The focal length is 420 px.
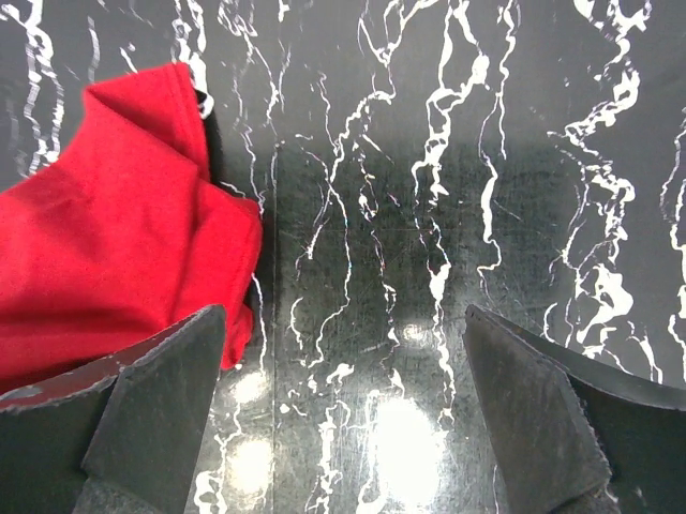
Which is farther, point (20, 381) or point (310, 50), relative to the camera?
point (310, 50)

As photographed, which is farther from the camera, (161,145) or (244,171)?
(244,171)

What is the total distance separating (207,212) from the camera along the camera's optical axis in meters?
0.307

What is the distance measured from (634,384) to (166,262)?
28.9cm

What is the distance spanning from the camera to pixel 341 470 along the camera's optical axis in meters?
0.324

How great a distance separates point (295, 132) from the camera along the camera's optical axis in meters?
0.326

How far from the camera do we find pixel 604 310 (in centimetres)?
30.5

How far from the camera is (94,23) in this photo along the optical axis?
341 millimetres

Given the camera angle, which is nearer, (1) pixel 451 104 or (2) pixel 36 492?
(2) pixel 36 492

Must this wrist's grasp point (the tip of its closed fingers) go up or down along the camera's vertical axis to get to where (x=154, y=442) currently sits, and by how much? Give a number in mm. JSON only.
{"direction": "down", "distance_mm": 23}

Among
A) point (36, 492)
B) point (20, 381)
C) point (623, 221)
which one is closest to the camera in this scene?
point (36, 492)

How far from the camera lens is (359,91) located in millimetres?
321

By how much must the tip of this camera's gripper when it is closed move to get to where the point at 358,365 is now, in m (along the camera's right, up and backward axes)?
(0.010, -0.061, -0.173)

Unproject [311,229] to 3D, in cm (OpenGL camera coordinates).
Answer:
(-2.8, 2.5, -32.5)

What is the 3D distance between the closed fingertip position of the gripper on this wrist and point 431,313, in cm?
18.1

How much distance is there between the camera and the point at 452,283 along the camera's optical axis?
0.315 m

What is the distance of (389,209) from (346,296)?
74mm

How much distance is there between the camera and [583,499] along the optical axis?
0.076 meters

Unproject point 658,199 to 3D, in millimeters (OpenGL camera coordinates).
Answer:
(226, 45, -301)

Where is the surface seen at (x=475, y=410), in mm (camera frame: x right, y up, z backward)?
(96, -112, -314)

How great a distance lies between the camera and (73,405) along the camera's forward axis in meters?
0.068

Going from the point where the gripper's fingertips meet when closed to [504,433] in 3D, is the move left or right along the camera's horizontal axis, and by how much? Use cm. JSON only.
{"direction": "right", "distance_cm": 4.4}

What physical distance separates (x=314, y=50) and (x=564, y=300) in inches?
10.54

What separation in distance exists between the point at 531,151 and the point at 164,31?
303mm

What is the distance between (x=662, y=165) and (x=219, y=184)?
0.332 metres

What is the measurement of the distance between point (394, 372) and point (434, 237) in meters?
0.107

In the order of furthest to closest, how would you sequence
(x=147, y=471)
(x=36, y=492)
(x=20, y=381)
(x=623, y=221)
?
(x=623, y=221) > (x=20, y=381) > (x=147, y=471) > (x=36, y=492)
